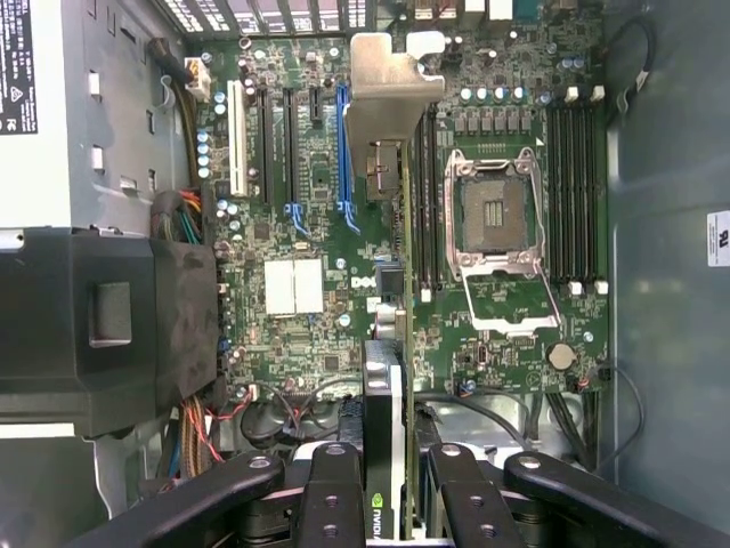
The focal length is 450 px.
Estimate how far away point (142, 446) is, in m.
0.269
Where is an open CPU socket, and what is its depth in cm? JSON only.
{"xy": [493, 228], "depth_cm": 35.1}
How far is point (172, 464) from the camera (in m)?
0.293
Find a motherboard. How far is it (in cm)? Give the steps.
Location: (298, 287)
Endpoints: (212, 205), (604, 196)
Size in the image = sqrt((604 - 212)^2 + (205 - 196)^2) = 392 px
Physical size: about 30.7 cm
Depth = focal length * physical size / size in the image = 450 * 30.7 / 392 = 35.2 cm
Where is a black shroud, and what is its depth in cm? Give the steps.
Location: (104, 321)
Endpoints: (109, 235), (109, 432)
Size in the image = 432 - 235 = 197 px
Physical size: about 9.8 cm
Depth = focal length * physical size / size in the image = 450 * 9.8 / 197 = 22.4 cm
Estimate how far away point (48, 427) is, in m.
0.218
